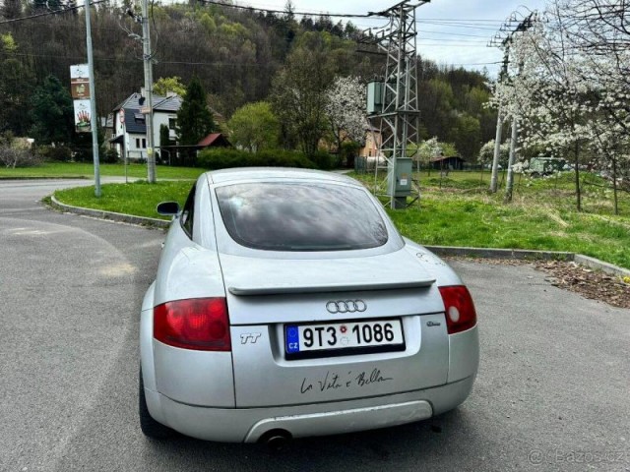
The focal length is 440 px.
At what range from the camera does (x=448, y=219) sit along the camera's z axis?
452 inches

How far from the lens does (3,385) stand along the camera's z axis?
3137 mm

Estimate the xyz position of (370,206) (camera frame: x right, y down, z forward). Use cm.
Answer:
(41, -21, 327)

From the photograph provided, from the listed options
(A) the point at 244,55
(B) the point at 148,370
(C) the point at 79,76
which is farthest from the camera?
(A) the point at 244,55

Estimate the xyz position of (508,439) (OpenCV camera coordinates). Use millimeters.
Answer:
(1166, 1225, 2668)

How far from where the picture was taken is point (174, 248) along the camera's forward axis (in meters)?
2.99

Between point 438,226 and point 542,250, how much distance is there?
2679 mm

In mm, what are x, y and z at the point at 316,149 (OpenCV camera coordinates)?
(179, -10421, 53562)

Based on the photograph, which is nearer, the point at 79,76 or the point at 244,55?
the point at 79,76

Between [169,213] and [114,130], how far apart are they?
7286 cm

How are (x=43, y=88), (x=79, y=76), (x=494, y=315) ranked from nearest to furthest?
(x=494, y=315) → (x=79, y=76) → (x=43, y=88)

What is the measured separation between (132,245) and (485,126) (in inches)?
3221

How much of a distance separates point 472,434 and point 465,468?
35 cm

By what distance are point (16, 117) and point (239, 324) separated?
232 feet

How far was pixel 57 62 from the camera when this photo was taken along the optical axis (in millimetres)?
67750

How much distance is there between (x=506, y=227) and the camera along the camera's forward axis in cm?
1035

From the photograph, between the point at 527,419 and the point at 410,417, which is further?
the point at 527,419

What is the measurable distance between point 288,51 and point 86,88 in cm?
5791

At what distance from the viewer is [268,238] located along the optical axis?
8.73ft

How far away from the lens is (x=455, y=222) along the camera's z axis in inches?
428

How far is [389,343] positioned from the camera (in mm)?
2174

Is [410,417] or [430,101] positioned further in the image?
[430,101]

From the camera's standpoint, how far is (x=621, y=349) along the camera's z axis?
13.5 ft
